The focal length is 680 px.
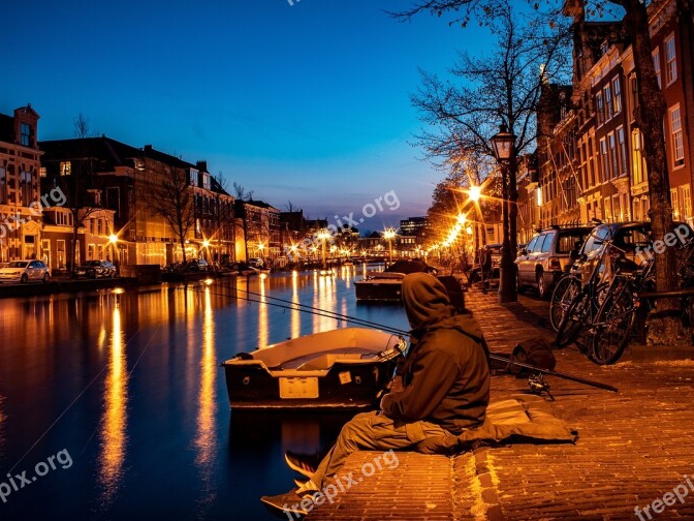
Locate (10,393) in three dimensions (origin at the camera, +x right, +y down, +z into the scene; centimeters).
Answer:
(-491, 194, 1004)

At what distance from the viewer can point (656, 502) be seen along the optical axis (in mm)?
3948

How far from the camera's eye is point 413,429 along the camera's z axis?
4854 mm

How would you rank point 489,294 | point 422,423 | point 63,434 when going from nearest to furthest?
1. point 422,423
2. point 63,434
3. point 489,294

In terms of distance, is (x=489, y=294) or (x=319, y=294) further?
(x=319, y=294)

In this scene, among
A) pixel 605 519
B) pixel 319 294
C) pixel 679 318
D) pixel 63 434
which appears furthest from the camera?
pixel 319 294

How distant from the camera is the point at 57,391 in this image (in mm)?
10143

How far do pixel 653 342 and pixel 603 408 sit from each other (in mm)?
3213

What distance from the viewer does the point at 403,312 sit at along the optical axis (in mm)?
22295

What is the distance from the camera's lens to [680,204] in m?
27.3

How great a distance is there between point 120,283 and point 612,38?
4094 cm

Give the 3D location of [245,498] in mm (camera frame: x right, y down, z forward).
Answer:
(-870, 2041, 5821)

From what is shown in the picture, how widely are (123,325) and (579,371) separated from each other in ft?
47.8

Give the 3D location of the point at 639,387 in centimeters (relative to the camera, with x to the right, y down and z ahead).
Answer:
(327, 141, 745)

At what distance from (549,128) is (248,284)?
21505mm

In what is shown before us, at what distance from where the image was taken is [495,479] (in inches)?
178

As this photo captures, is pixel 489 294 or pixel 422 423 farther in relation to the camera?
pixel 489 294

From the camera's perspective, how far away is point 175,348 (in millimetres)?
14501

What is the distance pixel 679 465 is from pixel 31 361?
468 inches

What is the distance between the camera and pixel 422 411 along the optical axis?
15.4ft

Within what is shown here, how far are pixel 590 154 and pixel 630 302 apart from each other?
36.6 meters

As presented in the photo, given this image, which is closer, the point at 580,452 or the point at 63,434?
the point at 580,452

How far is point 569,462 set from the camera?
15.9ft
